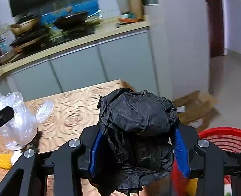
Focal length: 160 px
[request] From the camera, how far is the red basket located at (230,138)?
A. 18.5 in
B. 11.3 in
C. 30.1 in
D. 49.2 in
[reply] B.
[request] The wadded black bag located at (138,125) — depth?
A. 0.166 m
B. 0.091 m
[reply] B.
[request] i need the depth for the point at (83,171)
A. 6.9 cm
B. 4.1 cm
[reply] A.
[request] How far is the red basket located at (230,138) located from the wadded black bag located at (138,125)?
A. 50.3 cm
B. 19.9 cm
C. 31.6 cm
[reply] C.
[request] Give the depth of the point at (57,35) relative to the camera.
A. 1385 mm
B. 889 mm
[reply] A.
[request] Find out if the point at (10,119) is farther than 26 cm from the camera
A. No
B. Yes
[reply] A.
